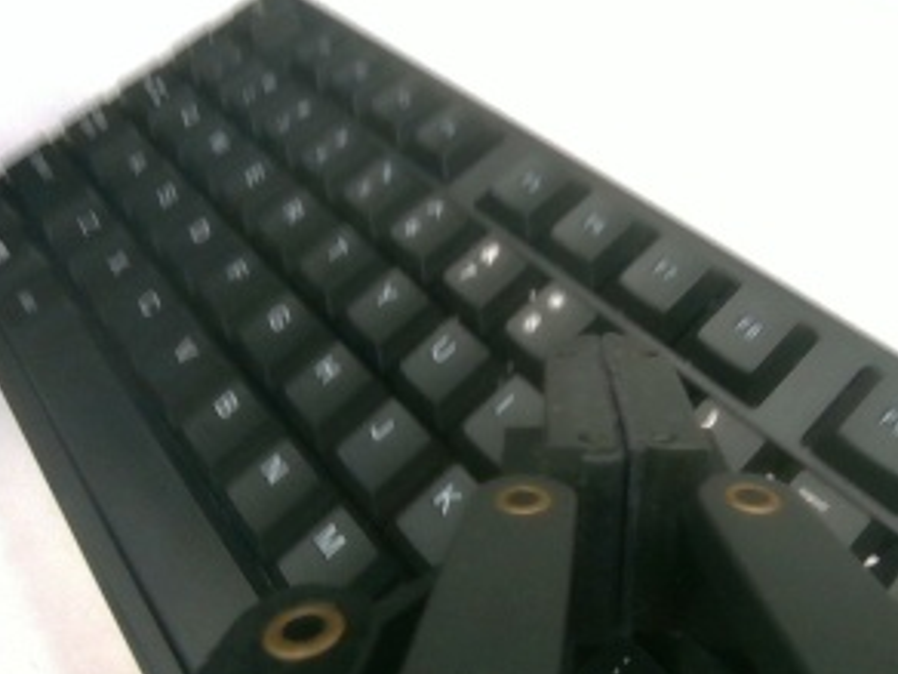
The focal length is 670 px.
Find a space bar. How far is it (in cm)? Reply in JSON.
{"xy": [189, 580], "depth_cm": 11.5}
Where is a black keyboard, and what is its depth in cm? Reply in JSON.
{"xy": [275, 275], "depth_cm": 14.6}
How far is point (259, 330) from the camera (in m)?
0.137
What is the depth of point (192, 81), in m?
0.192
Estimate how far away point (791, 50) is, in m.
0.189
